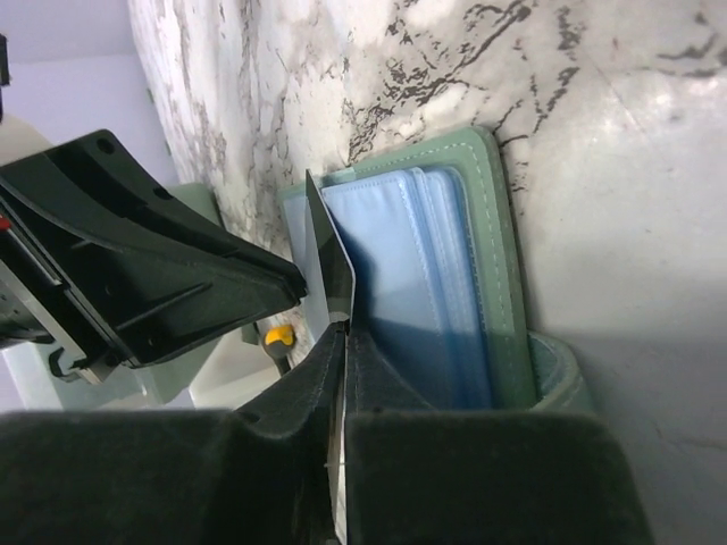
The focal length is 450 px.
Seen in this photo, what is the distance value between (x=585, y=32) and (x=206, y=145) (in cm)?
39.2

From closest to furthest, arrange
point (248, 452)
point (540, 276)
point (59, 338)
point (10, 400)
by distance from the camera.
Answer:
1. point (248, 452)
2. point (540, 276)
3. point (59, 338)
4. point (10, 400)

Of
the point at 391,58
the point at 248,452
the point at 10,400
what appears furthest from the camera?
the point at 10,400

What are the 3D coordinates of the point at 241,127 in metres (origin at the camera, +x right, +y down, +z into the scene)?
(-0.074, -0.088, 0.263)

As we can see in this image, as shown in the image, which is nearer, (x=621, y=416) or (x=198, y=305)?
(x=621, y=416)

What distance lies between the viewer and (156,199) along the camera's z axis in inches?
8.19

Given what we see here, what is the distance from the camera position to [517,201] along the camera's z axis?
0.275 feet

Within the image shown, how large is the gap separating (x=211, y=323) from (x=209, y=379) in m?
0.177

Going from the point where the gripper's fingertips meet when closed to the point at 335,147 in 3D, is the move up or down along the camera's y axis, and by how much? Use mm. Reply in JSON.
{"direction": "up", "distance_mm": 63}

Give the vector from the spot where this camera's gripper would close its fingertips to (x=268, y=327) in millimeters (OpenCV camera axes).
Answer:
(-80, 26, 241)

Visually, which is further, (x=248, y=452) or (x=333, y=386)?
(x=333, y=386)

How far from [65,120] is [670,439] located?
0.974 metres

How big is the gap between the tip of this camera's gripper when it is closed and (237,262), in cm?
7.6

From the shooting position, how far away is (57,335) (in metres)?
0.198

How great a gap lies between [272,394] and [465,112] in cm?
6.8

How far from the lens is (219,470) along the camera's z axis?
0.112 feet

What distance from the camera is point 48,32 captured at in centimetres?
68.6

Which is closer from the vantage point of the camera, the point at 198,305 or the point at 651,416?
the point at 651,416

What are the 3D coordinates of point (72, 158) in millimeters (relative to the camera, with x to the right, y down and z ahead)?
(-135, -54, 201)

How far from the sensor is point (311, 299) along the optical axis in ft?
0.672

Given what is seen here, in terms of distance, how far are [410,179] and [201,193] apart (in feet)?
1.294

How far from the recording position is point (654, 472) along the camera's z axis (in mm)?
75

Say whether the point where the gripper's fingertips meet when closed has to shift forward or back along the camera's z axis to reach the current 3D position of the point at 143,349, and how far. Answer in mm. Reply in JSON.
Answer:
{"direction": "forward", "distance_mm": 60}

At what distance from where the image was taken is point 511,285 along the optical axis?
0.088m

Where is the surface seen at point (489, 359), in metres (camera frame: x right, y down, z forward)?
(0.027, 0.019, 0.100)

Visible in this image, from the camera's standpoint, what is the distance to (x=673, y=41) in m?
0.053

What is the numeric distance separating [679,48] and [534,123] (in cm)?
2.4
